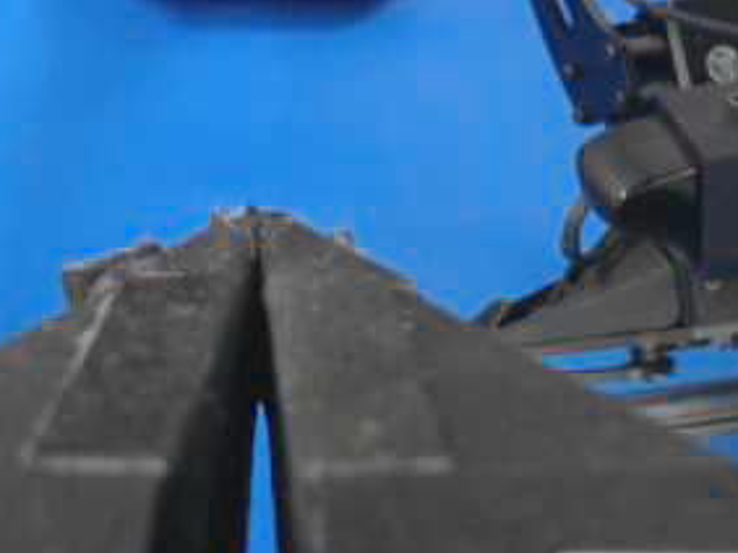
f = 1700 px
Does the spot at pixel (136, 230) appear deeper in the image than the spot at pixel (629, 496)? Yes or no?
Yes.
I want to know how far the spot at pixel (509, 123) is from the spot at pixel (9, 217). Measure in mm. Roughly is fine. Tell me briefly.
Around 207 millimetres, point to point.
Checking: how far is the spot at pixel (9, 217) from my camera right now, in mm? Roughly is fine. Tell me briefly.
It's 629 millimetres away.
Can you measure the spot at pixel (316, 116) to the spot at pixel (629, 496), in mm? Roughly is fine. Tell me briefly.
My estimate is 617 millimetres.
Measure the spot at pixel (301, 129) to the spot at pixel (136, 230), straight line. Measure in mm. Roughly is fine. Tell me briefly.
Roughly 92 millimetres.
